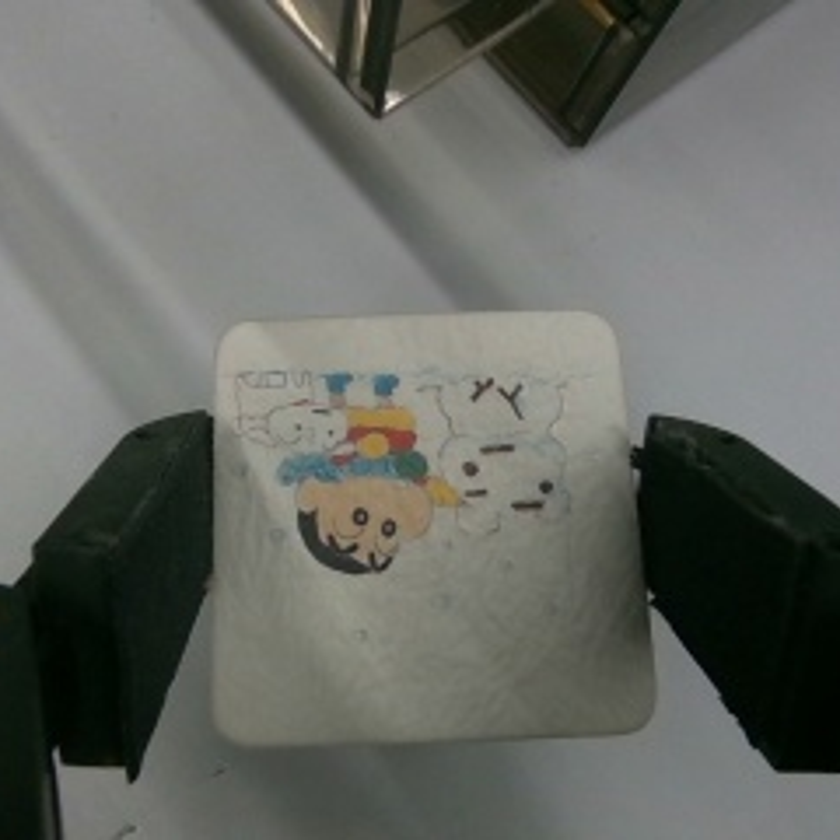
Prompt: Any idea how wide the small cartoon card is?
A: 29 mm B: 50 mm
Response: B

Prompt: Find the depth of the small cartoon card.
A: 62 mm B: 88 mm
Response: B

